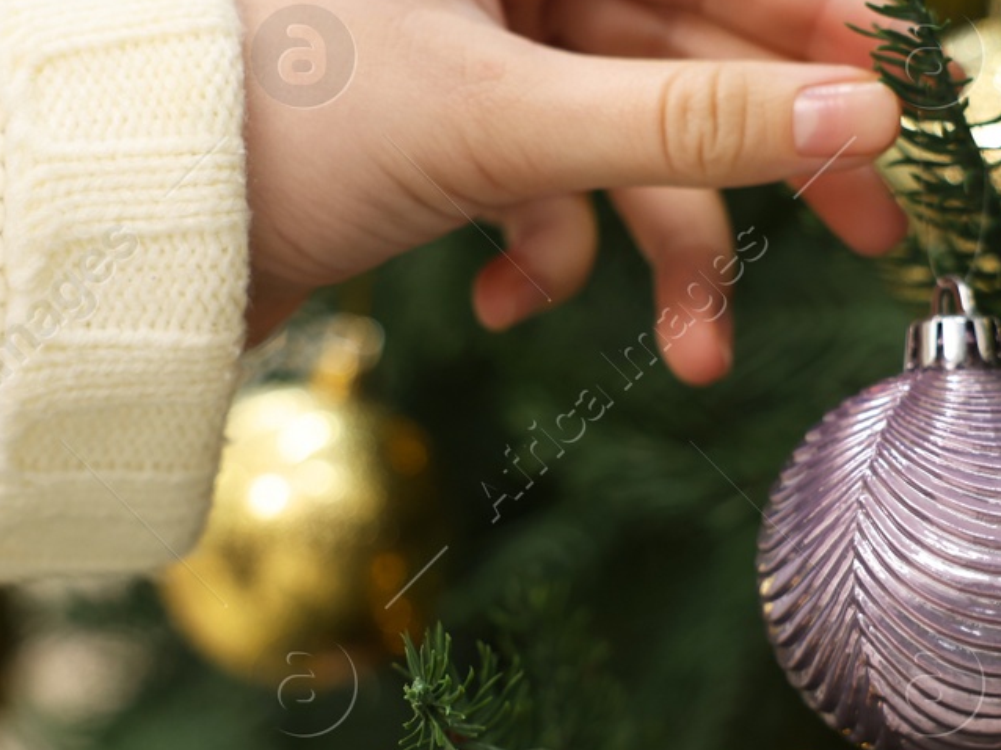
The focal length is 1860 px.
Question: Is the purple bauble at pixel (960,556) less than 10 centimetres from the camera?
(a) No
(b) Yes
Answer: (a) No

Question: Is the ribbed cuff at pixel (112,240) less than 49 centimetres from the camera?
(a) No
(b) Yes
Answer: (b) Yes

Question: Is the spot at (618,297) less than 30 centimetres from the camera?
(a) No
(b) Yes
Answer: (a) No

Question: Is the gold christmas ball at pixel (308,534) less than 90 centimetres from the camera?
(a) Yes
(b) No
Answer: (a) Yes

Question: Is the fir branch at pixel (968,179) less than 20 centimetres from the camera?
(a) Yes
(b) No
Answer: (b) No

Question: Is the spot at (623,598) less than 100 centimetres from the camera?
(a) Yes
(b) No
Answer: (a) Yes

